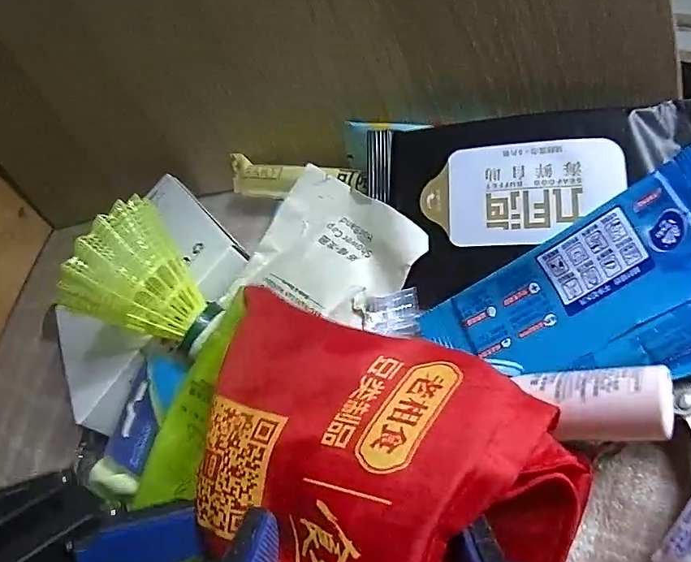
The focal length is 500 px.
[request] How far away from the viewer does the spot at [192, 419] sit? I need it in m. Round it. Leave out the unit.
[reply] 0.18
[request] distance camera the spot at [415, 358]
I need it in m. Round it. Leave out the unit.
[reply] 0.12
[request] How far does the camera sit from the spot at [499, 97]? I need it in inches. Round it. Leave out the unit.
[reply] 7
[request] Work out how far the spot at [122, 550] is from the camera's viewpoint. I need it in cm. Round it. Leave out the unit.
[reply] 11
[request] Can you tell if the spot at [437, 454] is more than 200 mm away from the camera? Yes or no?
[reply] No.
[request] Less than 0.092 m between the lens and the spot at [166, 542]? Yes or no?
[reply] No.
